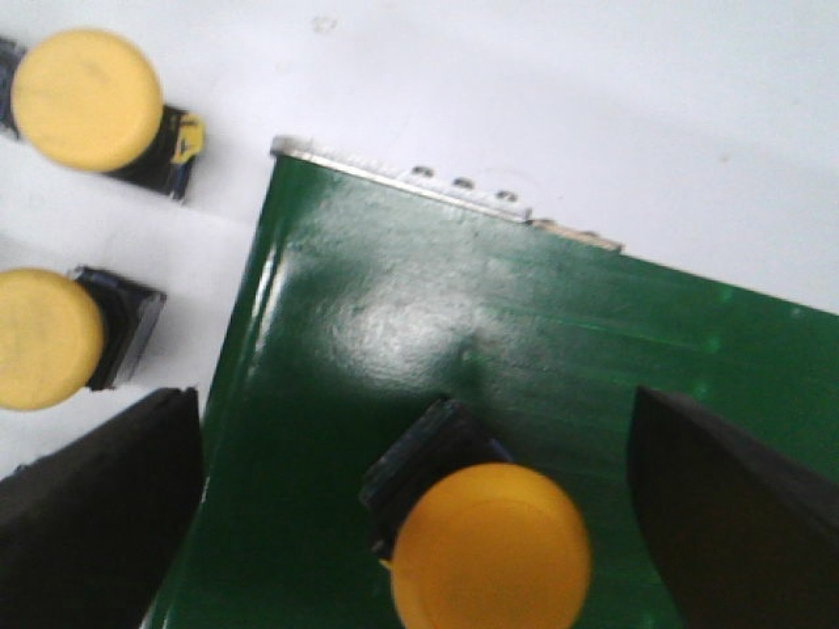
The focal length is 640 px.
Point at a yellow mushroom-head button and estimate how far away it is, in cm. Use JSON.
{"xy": [85, 91], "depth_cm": 17.7}
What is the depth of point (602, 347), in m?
0.204
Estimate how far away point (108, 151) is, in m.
0.179
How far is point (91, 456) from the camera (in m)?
0.076
